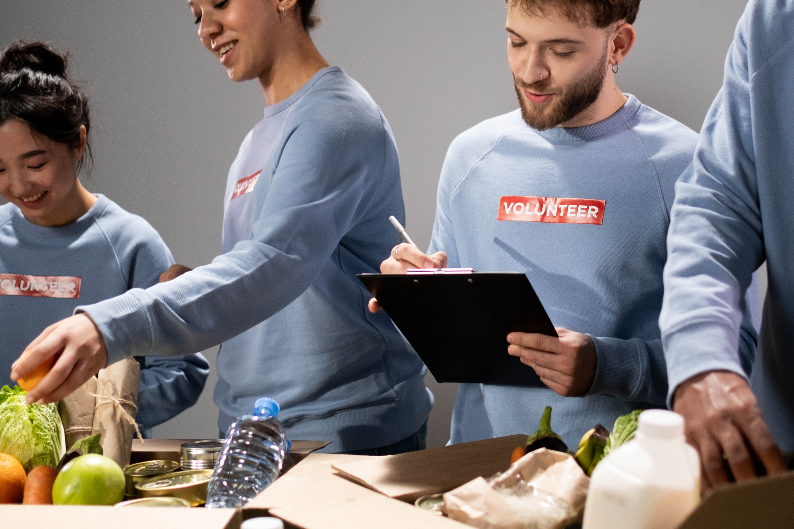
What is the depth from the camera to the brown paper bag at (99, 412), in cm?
144.2
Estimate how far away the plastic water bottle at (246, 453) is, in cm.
132.8
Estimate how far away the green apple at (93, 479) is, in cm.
125.9
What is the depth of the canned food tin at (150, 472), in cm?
141.9
